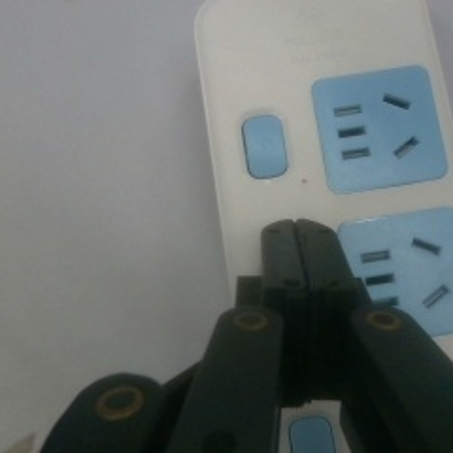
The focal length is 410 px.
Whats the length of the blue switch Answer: 1.9 cm.
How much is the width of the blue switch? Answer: 1.1 cm.
